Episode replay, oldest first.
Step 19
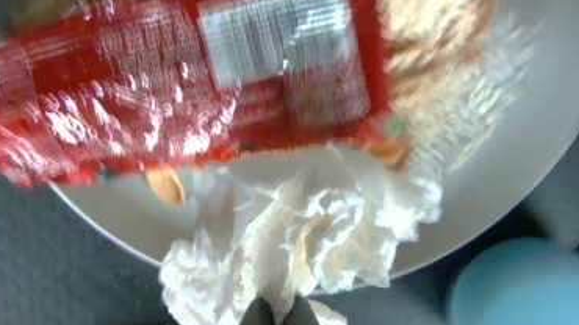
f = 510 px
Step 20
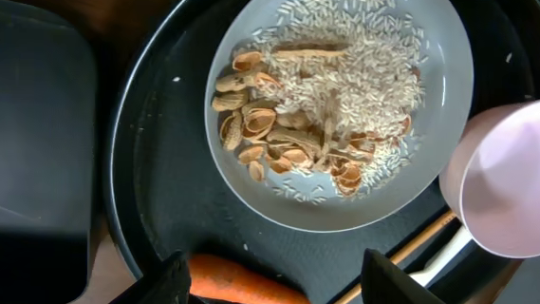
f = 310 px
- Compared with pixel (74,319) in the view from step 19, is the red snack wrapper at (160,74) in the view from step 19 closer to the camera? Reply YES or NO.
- YES
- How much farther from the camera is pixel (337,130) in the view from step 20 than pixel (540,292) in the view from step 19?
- 4.5 centimetres
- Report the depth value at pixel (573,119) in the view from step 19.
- 16.5 centimetres
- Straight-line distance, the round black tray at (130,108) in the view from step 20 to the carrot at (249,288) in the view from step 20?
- 16.0 centimetres
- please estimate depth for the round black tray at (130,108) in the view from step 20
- 19.0 centimetres
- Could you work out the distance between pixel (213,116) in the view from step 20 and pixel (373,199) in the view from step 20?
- 14.5 centimetres
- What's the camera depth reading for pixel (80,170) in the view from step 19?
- 13.0 centimetres
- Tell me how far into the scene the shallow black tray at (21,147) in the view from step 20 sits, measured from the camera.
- 20.5 centimetres
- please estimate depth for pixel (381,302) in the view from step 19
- 20.4 centimetres
